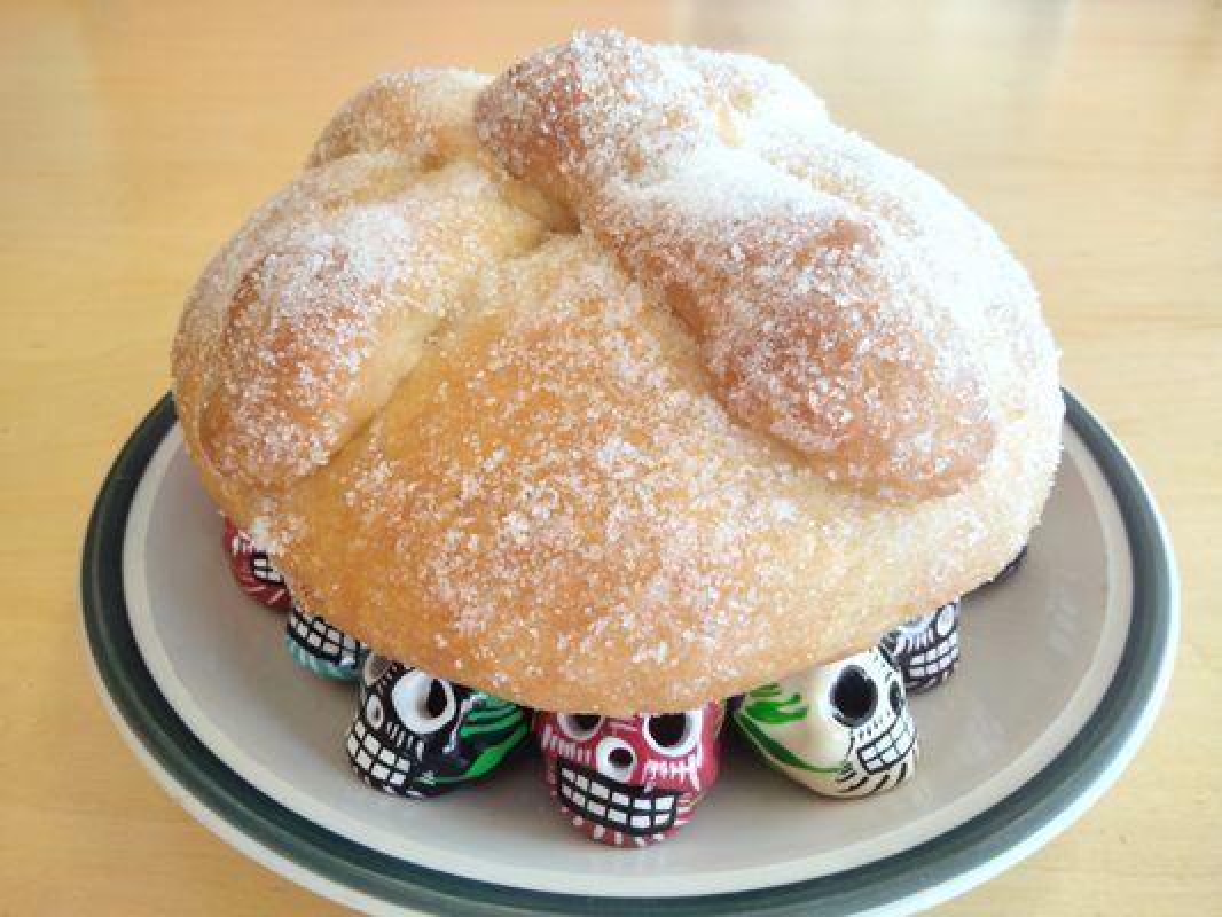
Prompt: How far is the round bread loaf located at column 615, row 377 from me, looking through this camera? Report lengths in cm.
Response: about 34.2cm

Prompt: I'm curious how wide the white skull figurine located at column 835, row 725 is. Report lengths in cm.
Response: about 3.5cm

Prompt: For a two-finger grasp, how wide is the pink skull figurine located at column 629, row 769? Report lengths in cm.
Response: about 3.2cm

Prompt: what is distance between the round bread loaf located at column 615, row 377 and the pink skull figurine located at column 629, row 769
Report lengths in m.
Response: about 0.074m

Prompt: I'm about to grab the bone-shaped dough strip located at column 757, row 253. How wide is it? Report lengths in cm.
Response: about 4.3cm

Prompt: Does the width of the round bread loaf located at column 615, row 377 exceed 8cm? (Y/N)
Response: Y

